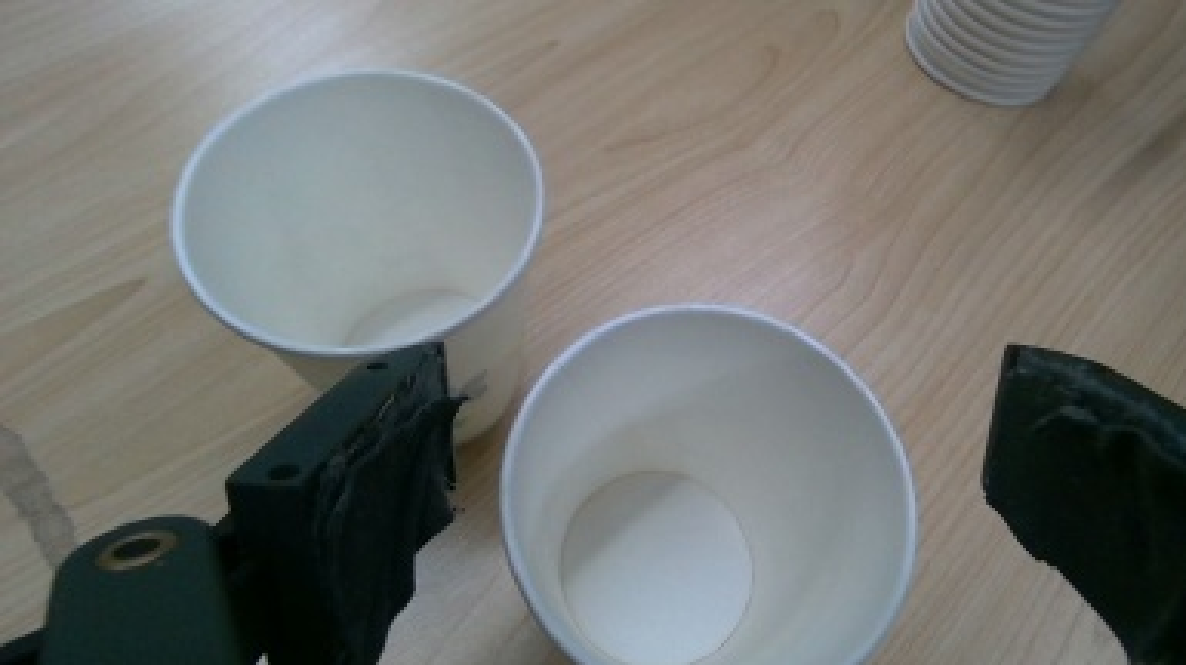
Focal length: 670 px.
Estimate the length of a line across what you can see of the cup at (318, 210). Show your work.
Physical size ~ 7.2 cm
Edge pixels: (189, 162), (521, 285)
Apparent size = sqrt((521 - 189)**2 + (285 - 162)**2) = 354 px
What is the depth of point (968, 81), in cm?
28.4
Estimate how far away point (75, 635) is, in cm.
5.3
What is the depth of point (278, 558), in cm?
6.6
